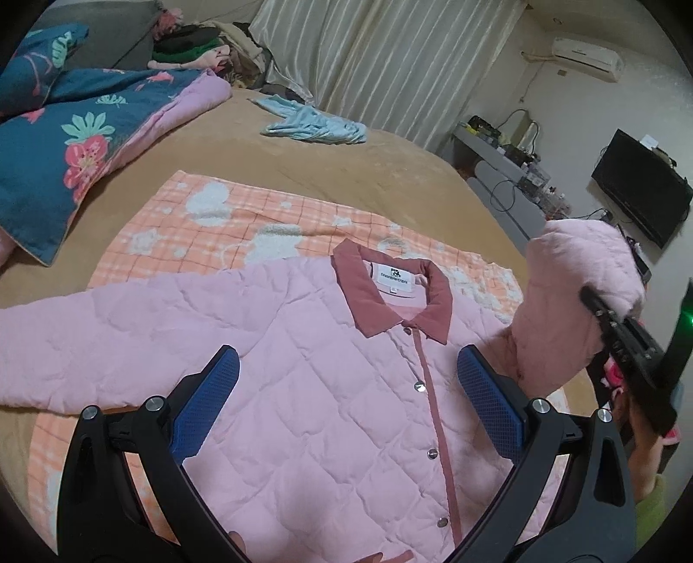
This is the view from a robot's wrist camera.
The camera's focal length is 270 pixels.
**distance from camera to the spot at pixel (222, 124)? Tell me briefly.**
Close to 77.0 cm.

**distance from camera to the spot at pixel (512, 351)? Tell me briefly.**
Close to 42.5 cm.

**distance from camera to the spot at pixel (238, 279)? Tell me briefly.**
Close to 34.3 cm.

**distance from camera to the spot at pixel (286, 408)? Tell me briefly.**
Close to 25.1 cm.

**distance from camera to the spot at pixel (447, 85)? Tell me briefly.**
Close to 199.7 cm.

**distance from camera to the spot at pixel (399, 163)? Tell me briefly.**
Close to 107.6 cm.

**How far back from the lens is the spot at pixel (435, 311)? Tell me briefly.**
It's about 44.1 cm away.

